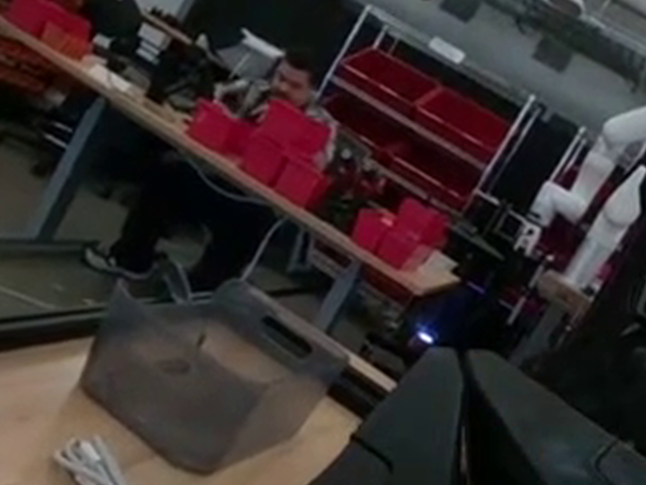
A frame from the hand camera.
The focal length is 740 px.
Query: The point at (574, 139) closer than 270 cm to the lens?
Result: No.
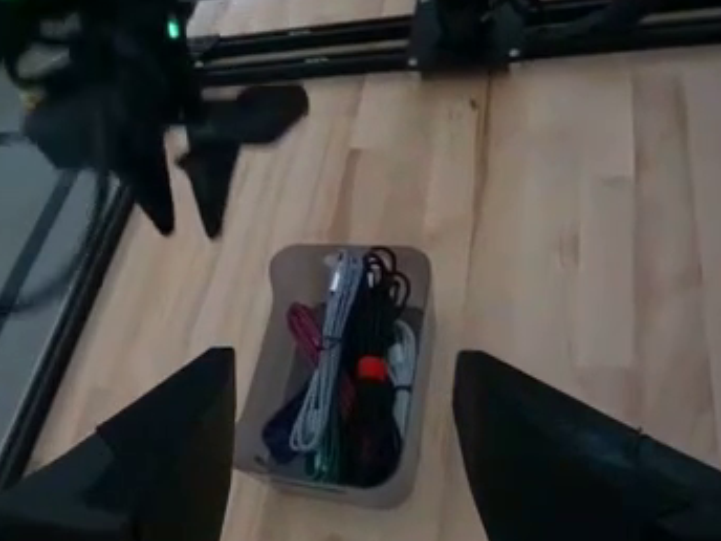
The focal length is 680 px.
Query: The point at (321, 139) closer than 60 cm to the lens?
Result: No.
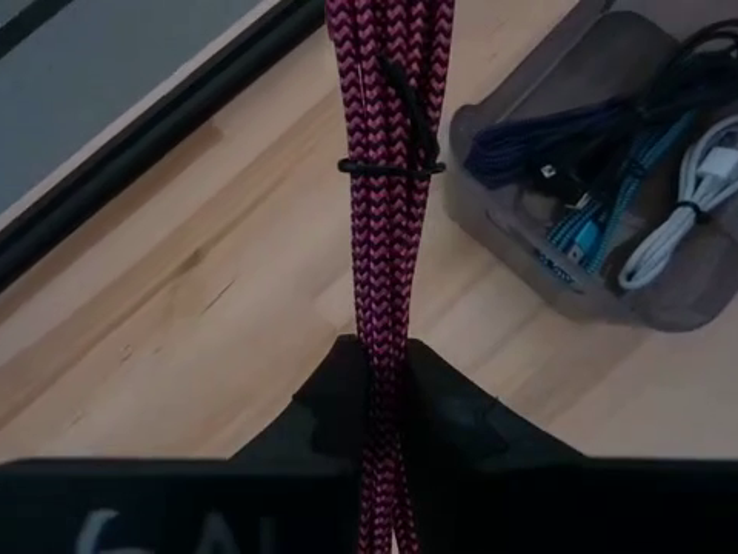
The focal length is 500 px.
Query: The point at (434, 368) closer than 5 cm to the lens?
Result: No.
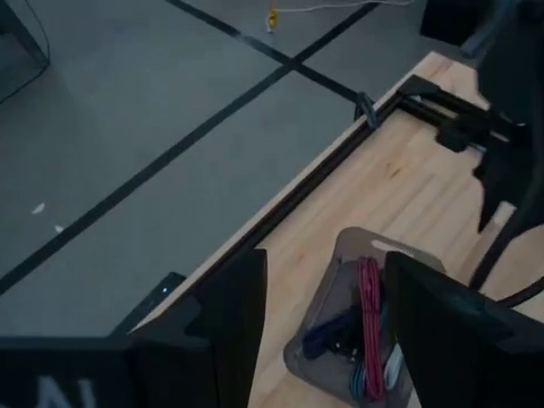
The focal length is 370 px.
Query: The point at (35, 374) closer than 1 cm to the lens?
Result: No.
